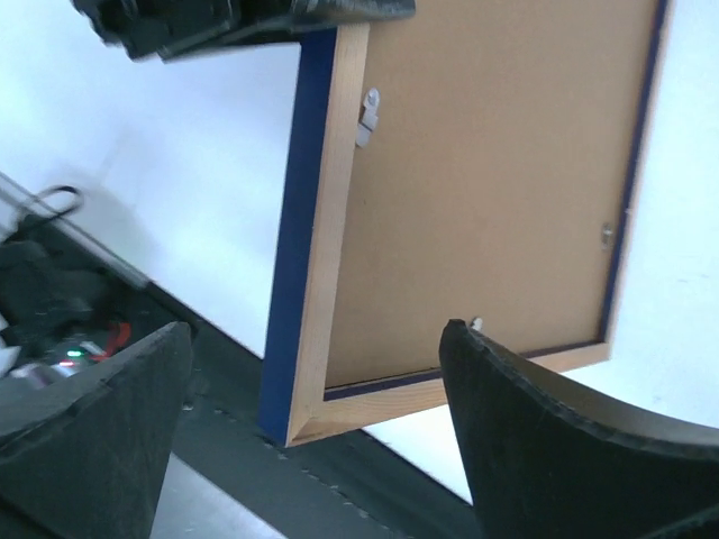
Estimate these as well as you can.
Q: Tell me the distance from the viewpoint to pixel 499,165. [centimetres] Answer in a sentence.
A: It's 25.9 centimetres away.
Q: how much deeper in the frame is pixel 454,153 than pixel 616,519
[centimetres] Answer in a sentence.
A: I'd say 16.7 centimetres.
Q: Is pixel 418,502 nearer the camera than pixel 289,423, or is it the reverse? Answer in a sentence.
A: The closer one is pixel 289,423.
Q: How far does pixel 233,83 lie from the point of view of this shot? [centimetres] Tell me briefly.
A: Around 41.5 centimetres.
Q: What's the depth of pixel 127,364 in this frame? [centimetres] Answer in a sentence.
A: It's roughly 10.0 centimetres from the lens.
